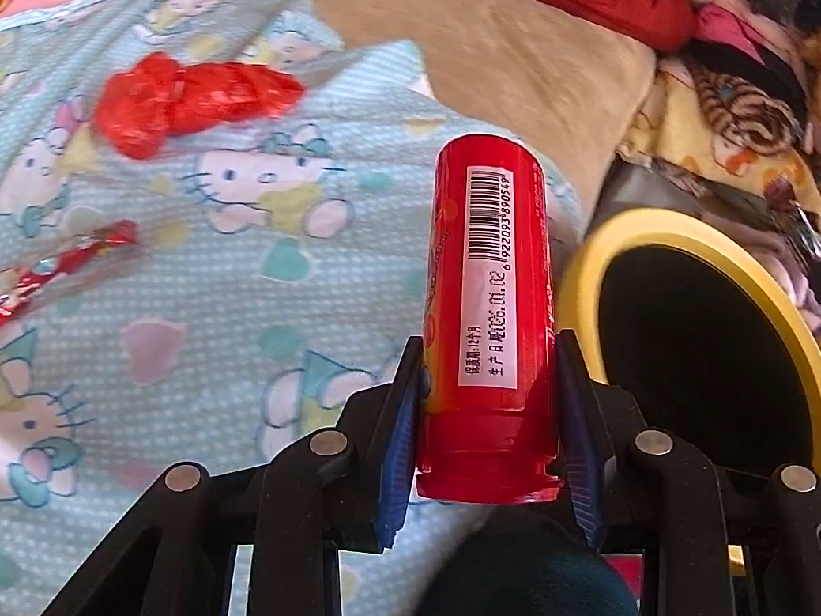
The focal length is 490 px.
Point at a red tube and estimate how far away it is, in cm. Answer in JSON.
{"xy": [487, 434], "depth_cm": 9.4}
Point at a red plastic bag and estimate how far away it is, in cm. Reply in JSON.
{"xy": [162, 99], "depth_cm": 24.7}
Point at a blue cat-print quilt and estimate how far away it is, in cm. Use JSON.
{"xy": [272, 292], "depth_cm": 23.7}
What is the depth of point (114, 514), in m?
0.128
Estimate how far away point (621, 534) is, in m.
0.064
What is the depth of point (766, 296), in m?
0.370
